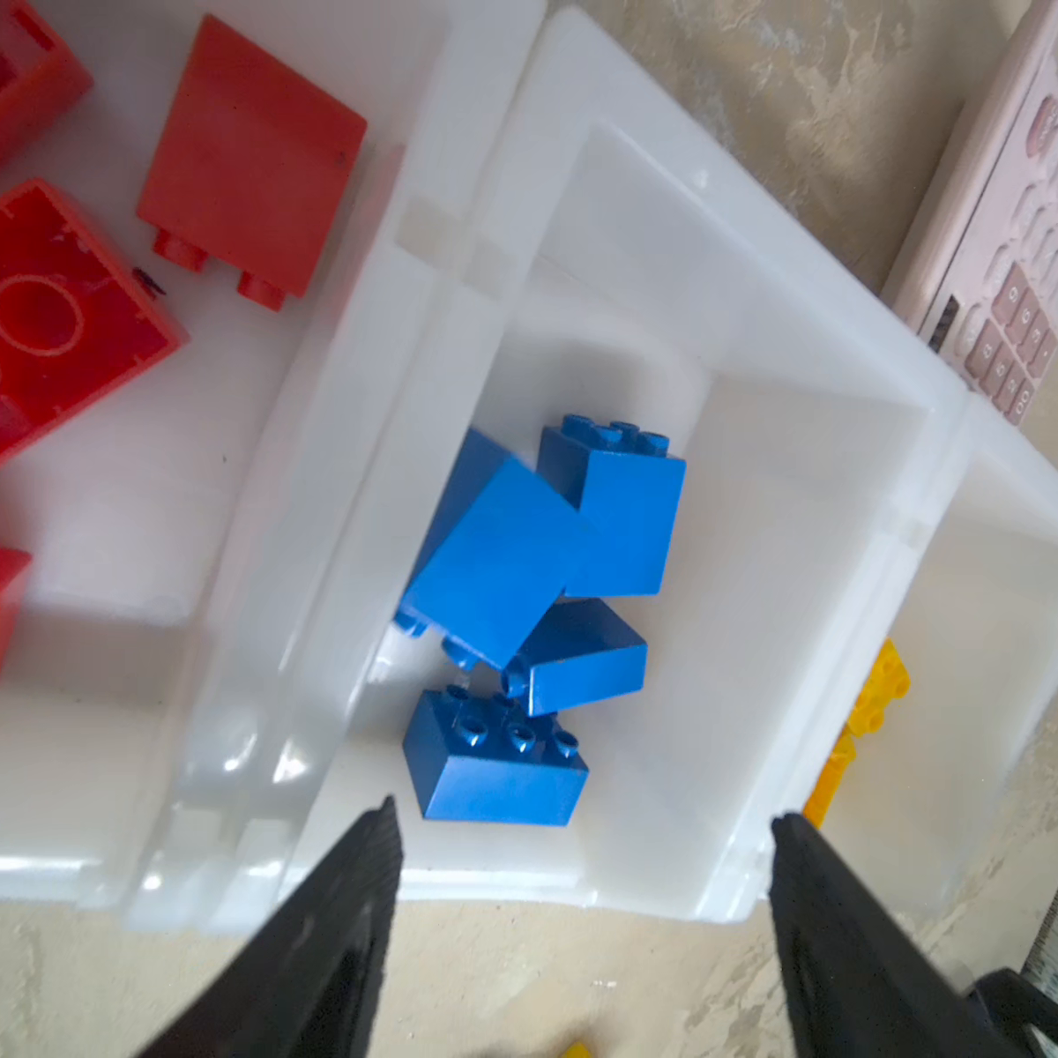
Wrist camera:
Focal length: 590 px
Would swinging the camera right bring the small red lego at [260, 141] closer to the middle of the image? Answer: no
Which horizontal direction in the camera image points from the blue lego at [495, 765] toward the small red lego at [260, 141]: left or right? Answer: left
